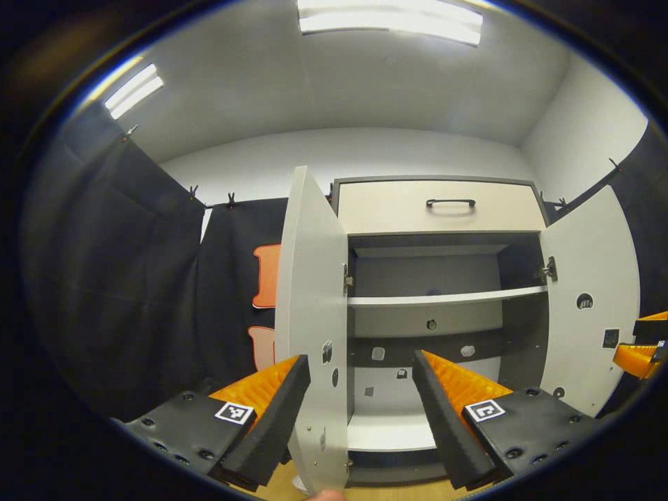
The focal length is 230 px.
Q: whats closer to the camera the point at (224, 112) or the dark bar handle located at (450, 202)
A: the dark bar handle located at (450, 202)
